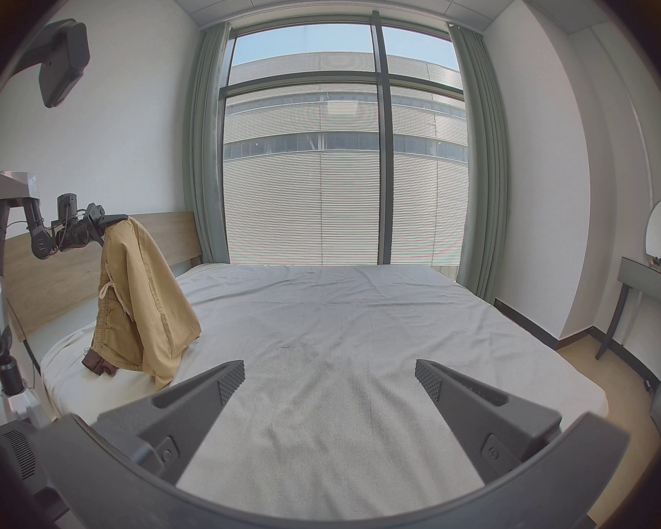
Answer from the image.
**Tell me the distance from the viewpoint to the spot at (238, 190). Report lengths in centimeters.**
149

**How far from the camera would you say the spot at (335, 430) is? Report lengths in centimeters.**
28

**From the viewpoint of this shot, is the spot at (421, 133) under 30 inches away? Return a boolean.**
false

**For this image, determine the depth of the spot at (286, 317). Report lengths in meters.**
0.71

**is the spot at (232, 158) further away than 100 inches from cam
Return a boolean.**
false

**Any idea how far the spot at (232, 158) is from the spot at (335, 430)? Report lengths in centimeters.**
192

